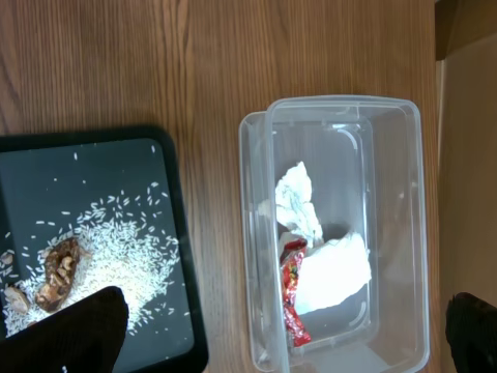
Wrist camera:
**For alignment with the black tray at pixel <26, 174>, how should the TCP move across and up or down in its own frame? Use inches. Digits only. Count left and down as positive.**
(10.0, 2.3)

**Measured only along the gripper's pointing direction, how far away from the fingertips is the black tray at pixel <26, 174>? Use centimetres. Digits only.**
22.1

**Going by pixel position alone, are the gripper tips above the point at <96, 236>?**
no

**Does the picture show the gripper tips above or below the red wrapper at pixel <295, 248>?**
below

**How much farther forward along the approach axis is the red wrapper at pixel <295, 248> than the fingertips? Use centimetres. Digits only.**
24.0

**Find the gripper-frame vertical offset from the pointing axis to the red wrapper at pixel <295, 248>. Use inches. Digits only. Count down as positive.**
6.1

